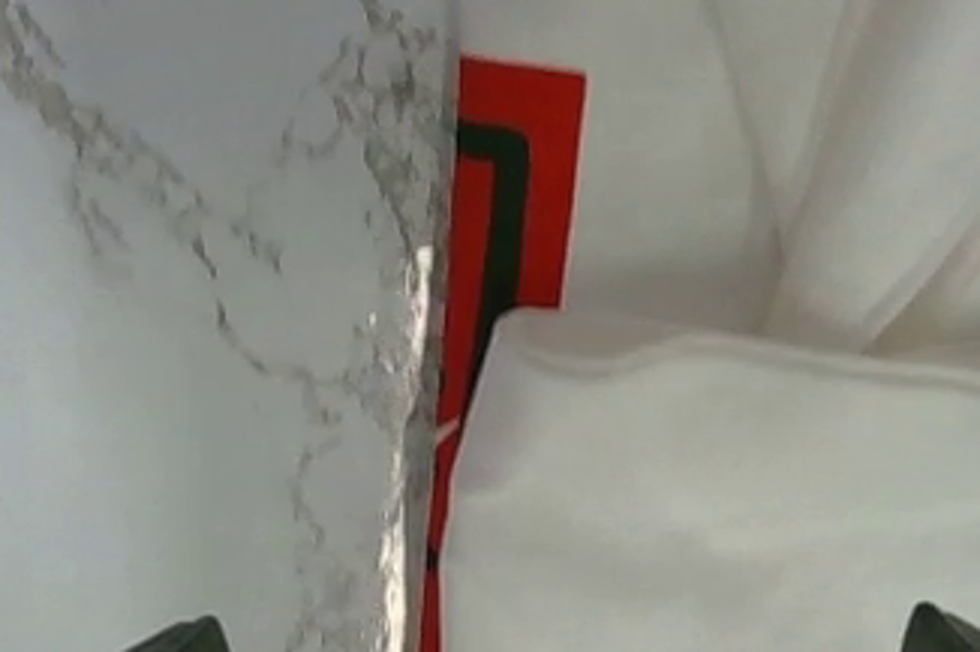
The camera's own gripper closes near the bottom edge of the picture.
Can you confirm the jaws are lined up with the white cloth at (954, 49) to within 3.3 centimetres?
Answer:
No
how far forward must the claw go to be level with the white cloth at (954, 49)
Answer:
13.8 centimetres
